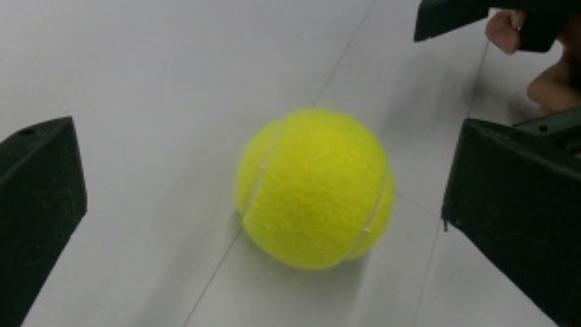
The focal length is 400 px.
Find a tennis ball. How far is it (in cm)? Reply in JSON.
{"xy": [314, 190], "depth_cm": 14.3}
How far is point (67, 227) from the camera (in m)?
0.087
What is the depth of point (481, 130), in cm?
8.1
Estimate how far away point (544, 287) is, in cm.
6.7
